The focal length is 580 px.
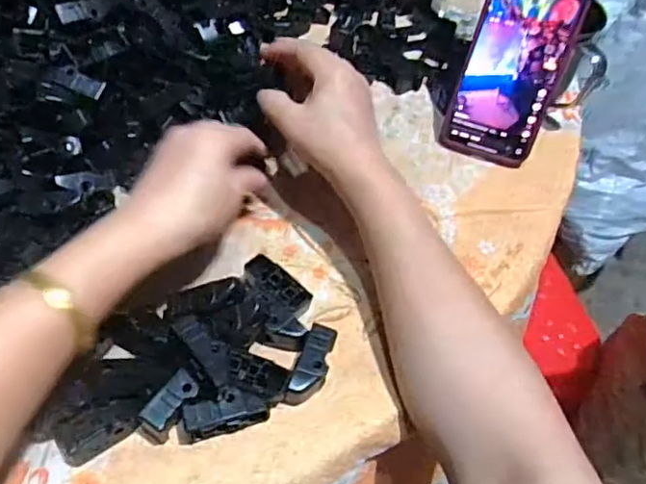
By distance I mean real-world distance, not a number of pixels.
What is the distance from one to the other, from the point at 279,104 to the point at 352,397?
20.2cm

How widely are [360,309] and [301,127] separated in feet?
0.433

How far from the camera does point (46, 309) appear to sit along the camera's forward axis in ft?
0.937

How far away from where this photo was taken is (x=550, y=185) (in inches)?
19.02

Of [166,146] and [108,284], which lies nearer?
[108,284]

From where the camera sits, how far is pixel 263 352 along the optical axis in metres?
0.377

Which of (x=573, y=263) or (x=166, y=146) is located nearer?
(x=166, y=146)

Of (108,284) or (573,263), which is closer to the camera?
(108,284)

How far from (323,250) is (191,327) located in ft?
0.427

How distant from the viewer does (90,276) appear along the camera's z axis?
0.302 m

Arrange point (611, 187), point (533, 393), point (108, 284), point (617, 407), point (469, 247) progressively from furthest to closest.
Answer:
point (611, 187) > point (617, 407) > point (469, 247) > point (533, 393) > point (108, 284)

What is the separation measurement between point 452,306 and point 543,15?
25.4 cm

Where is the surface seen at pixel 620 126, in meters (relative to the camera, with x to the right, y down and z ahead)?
(0.438, -0.171, 0.871)

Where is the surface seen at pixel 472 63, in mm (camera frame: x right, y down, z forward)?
(122, -146, 477)

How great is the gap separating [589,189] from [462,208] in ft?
1.833

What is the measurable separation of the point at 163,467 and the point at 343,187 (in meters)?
0.203

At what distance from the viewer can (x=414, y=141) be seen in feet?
1.654

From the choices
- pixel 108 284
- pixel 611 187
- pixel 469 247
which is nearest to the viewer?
pixel 108 284

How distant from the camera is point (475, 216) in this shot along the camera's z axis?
46.0 cm

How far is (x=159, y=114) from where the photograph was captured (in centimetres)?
44.0

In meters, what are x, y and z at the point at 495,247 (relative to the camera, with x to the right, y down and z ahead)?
(0.129, 0.004, 0.442)

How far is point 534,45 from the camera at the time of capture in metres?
0.461

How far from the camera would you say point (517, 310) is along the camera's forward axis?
428 millimetres
